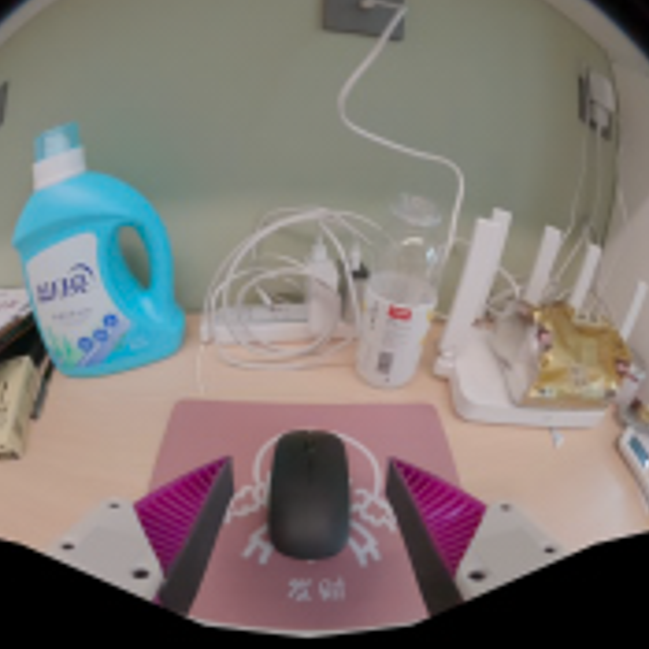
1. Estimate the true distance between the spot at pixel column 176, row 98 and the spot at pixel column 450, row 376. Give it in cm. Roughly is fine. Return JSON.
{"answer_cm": 43}
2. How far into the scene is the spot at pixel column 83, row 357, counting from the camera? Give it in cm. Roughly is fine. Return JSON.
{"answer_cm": 28}
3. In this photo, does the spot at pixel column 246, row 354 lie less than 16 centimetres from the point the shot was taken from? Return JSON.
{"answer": false}
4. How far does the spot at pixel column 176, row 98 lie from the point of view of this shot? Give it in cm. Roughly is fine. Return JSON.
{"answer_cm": 26}
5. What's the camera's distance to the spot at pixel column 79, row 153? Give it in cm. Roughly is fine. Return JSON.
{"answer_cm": 20}
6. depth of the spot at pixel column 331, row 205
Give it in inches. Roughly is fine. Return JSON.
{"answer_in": 14}
